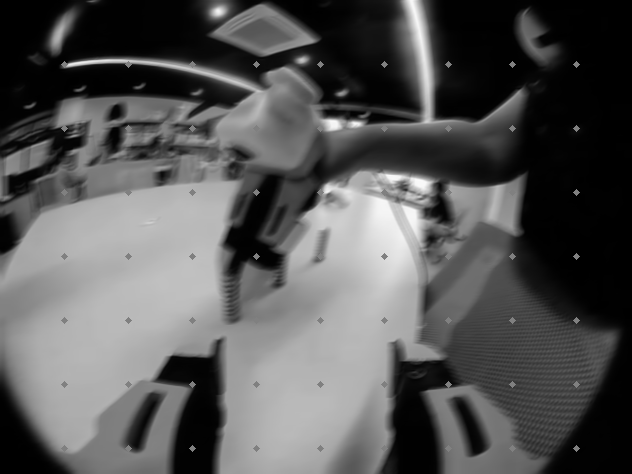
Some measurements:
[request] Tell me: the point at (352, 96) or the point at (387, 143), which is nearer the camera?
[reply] point at (387, 143)
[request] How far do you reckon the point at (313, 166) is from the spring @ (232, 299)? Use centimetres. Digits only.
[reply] 14.4
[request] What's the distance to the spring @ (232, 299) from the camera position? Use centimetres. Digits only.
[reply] 18.7
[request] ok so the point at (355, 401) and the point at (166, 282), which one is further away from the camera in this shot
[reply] point at (166, 282)
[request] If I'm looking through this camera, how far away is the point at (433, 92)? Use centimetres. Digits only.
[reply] 266.9
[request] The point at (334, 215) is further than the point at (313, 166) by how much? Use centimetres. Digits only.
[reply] 57.2
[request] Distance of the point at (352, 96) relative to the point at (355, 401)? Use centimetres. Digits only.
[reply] 510.5
